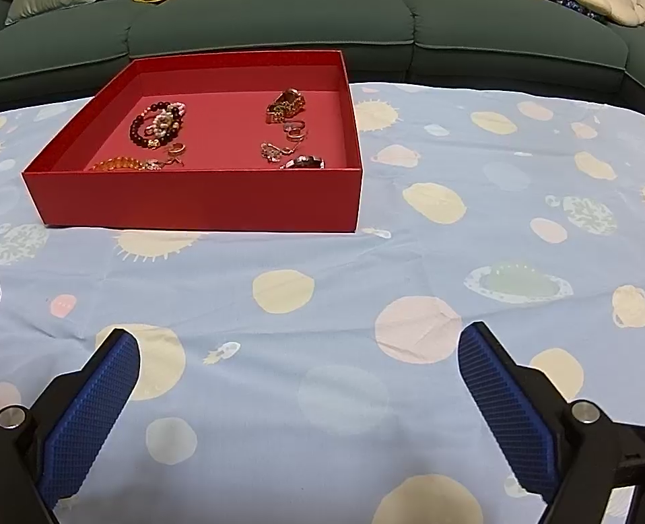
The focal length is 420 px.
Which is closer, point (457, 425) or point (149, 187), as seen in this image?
point (457, 425)

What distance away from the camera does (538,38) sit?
84.4 cm

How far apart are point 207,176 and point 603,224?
0.301 meters

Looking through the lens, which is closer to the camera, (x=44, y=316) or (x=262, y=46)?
(x=44, y=316)

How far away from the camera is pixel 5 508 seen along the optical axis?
41 mm

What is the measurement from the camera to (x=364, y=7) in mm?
852

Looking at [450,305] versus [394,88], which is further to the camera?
[394,88]

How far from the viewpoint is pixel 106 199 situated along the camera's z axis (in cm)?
25.0

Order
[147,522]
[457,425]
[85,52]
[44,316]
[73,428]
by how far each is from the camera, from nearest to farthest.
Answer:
1. [73,428]
2. [147,522]
3. [457,425]
4. [44,316]
5. [85,52]

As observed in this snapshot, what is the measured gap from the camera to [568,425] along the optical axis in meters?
0.066

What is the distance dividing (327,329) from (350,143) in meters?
0.156

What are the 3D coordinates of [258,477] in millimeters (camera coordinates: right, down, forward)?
(-26, 95, 162)

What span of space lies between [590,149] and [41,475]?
0.476 m

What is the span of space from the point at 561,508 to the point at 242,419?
157 millimetres

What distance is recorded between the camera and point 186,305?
0.744 feet

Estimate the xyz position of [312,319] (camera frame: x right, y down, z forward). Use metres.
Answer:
(-0.005, 0.031, 0.223)

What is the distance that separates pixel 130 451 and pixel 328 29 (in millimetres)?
921

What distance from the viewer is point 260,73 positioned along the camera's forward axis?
41.6cm

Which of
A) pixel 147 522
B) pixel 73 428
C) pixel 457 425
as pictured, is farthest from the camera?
pixel 457 425

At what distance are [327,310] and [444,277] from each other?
0.244 ft

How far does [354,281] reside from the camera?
0.795 ft

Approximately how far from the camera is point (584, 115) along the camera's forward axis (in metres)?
0.422

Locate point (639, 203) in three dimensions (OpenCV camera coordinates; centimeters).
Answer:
(29.4, -4.2, 29.8)
